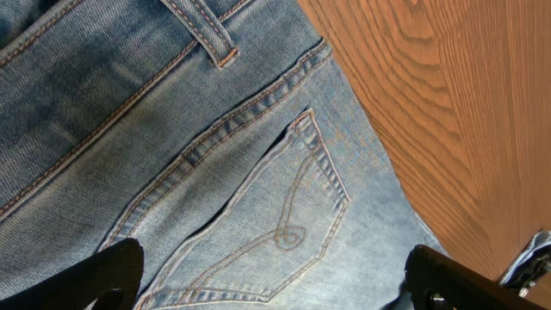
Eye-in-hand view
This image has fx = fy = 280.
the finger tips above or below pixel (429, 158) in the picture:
below
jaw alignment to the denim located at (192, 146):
46 millimetres to the left, 8 millimetres up
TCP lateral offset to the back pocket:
8 millimetres to the left
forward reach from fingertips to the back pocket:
96 millimetres
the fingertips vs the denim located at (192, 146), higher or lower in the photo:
lower
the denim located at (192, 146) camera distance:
158 millimetres
